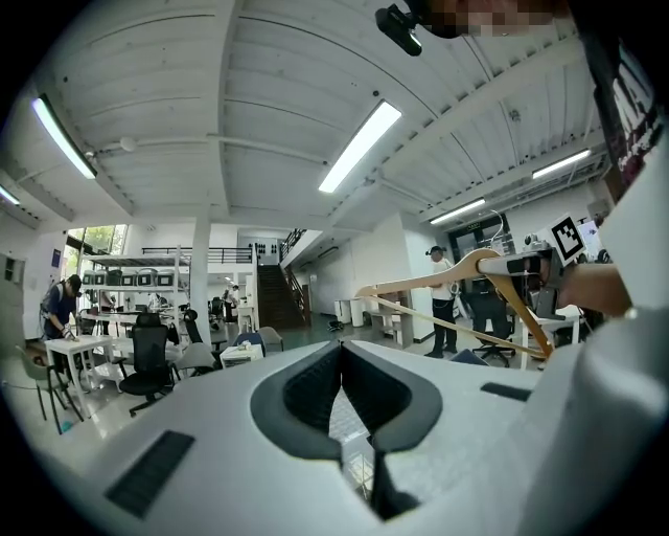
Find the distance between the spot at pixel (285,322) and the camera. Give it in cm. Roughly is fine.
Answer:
445 cm
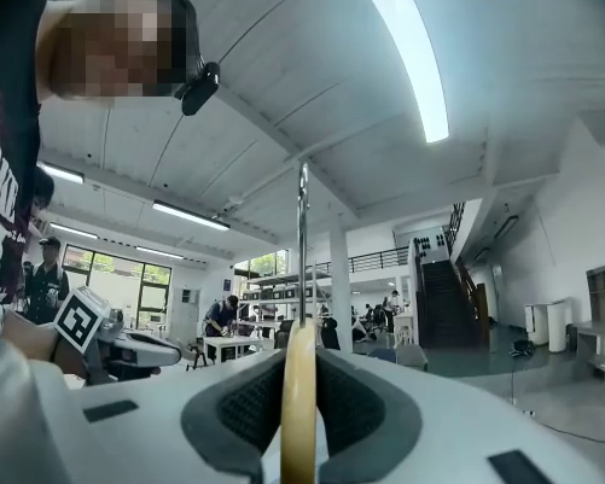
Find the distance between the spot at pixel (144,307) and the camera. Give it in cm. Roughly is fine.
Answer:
433 cm
